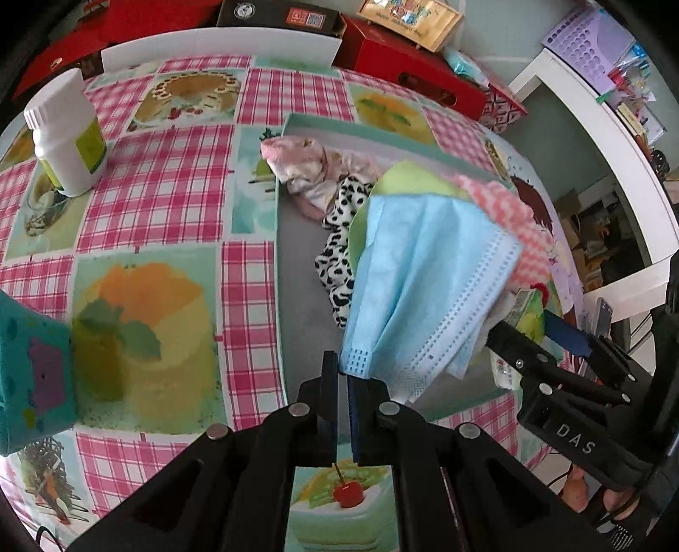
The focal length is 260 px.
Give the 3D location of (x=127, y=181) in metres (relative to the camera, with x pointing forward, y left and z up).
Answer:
(0.142, 0.167, 0.088)

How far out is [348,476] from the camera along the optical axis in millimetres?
136

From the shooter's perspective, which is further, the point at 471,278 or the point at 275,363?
the point at 275,363

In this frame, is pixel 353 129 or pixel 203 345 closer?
pixel 203 345

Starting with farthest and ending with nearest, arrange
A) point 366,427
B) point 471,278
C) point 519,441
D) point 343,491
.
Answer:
point 519,441 > point 343,491 > point 471,278 > point 366,427

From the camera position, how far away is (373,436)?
0.068m

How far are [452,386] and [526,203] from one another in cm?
35.5

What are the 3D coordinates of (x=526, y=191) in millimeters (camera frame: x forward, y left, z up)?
(348, -336, 180)

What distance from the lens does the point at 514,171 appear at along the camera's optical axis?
1.165 feet

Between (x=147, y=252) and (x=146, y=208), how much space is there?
37 millimetres

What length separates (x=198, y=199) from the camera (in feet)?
0.519

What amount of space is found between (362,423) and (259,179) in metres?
0.178

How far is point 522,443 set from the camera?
0.190 m

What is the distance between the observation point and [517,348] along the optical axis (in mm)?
113

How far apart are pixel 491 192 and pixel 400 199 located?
0.517ft

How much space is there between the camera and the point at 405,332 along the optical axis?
10.5cm

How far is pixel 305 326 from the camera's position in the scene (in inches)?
6.10

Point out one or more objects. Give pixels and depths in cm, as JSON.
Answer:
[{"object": "blue mask", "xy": [425, 280], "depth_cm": 10.2}]
